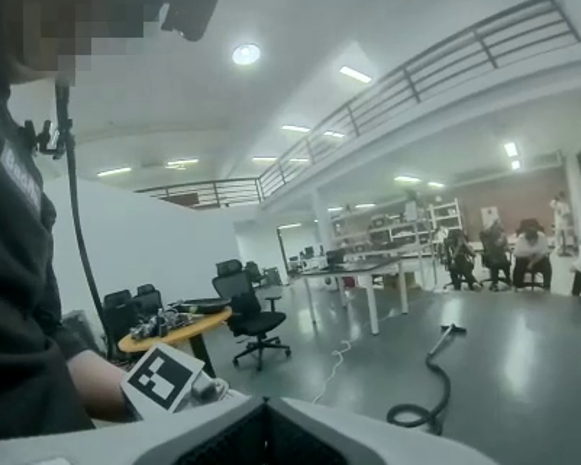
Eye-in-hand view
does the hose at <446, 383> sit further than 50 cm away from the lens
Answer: yes
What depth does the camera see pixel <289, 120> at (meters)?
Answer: Estimated at 6.70 m.
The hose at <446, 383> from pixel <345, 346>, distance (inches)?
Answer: ~42 in
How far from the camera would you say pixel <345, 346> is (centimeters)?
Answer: That's 199 cm.
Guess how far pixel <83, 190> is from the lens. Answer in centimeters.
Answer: 293 cm.
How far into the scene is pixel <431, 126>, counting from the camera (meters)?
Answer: 2.82 m, roughly.
